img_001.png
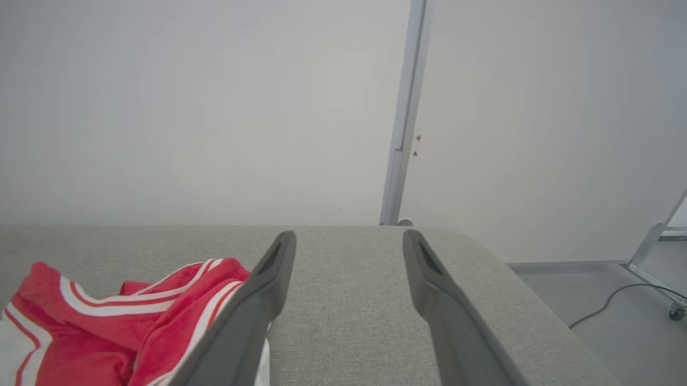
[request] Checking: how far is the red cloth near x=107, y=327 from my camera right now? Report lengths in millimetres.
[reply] 184 mm or so.
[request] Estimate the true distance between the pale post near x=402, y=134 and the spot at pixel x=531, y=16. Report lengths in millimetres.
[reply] The distance is about 372 mm.
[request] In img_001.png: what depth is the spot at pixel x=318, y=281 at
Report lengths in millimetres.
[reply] Somewhere near 312 mm.
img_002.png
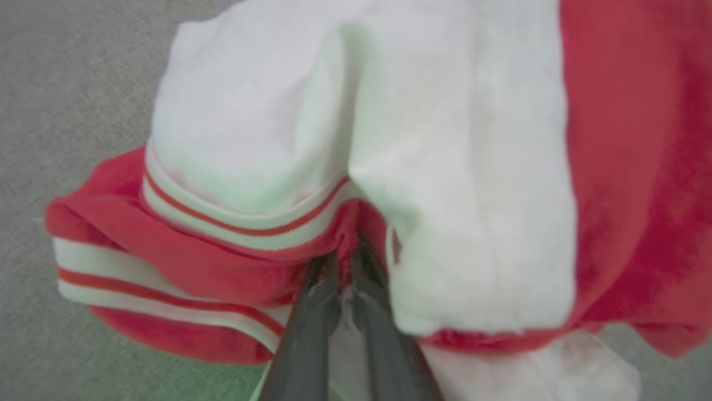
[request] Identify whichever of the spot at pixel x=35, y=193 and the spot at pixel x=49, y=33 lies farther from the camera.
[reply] The spot at pixel x=49, y=33.
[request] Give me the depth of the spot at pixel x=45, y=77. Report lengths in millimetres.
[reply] Close to 142 mm.
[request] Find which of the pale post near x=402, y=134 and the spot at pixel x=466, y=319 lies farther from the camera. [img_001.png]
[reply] the pale post near x=402, y=134
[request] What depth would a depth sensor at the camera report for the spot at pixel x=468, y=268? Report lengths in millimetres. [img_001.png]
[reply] Estimated at 377 mm.
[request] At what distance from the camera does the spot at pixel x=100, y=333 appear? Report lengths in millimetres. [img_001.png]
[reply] Its depth is about 181 mm.
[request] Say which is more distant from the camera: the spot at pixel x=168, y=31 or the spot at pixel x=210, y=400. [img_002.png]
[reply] Looks like the spot at pixel x=168, y=31.
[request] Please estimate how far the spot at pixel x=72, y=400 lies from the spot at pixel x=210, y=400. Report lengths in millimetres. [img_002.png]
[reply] 49 mm or so.
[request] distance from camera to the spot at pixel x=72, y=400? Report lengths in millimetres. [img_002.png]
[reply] Maybe 96 mm.
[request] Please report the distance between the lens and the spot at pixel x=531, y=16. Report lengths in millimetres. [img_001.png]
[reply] 554 mm.
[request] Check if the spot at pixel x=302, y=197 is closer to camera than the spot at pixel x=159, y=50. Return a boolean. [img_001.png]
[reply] false
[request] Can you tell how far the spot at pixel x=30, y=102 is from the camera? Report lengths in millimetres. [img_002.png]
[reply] Looks like 136 mm.
